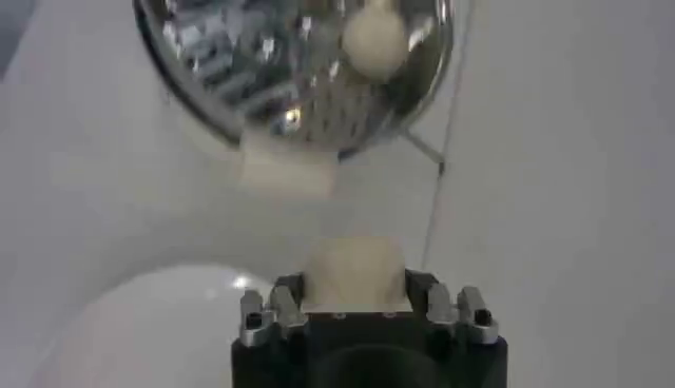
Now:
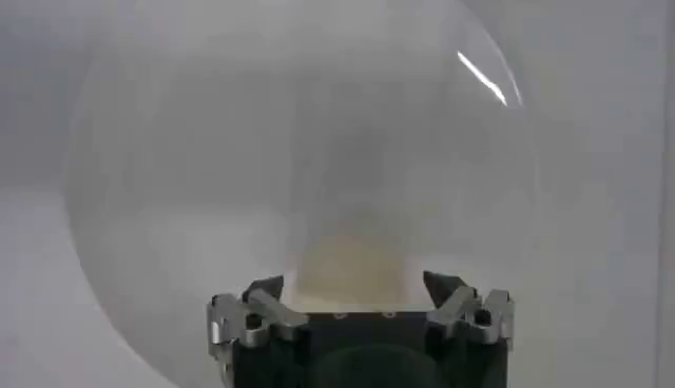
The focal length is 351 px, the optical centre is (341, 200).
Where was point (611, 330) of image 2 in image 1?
out of view
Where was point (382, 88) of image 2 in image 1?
[230, 336]
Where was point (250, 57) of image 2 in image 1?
[155, 314]
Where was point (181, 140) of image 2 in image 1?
[97, 360]
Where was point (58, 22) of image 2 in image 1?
[41, 283]
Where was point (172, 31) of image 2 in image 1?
[111, 299]
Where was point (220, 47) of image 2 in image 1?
[138, 308]
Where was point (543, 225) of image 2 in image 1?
out of view
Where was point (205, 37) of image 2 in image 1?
[130, 302]
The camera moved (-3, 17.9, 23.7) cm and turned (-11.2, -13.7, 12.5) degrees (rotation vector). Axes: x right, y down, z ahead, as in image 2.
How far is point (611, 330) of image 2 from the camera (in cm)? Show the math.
Match in image 1: out of view, so can't triangulate
Depth by eye ≈ 31.2 cm
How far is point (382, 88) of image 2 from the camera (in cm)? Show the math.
Match in image 1: (230, 336)
Lens distortion: small
With the camera's turn undone = (230, 336) rotated by (11.2, 13.7, -12.5) degrees = (342, 269)
Parallax in y = 269 - 88 = 181 px
Pixels from centre = 269 - 200 = 69 px
Depth = (focal length · move down - pixels from centre · move ahead) / parallax = (351 · 17.9 - 69 · 23.7) / 181 = (6282.9 - 1635.3) / 181 = 4647.6 / 181 = 25.7 cm
